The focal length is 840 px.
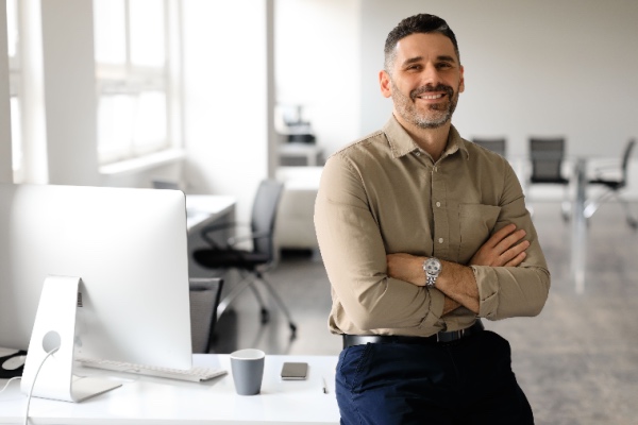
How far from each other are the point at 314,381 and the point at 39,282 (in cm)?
82

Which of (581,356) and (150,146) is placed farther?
(150,146)

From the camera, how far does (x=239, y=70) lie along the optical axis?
7.89 metres

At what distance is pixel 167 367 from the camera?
7.34ft

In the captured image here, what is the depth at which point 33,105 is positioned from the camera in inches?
176

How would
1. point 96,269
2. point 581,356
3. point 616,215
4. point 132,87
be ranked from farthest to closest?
point 616,215 > point 132,87 > point 581,356 > point 96,269

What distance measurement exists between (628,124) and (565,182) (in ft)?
10.7

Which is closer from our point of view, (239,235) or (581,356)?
(581,356)

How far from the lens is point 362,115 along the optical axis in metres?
13.6

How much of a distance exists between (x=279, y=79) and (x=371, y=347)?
38.3 ft

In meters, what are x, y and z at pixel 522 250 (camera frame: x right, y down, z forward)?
(0.58, 0.11, 2.38)

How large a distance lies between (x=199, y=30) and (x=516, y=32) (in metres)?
6.69

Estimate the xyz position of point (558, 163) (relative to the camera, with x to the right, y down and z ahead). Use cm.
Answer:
(299, -62, 1044)

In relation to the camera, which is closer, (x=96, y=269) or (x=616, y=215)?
(x=96, y=269)

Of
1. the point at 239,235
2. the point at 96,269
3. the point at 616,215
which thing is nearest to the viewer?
the point at 96,269

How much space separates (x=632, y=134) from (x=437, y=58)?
11.7 m

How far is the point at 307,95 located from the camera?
531 inches

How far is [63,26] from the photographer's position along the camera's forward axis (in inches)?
183

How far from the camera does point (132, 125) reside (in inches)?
270

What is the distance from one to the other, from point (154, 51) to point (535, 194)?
291 inches

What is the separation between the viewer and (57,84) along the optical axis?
462 centimetres

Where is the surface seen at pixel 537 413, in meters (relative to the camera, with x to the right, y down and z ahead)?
(1.15, 1.06, 4.39)

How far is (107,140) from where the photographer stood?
20.7ft
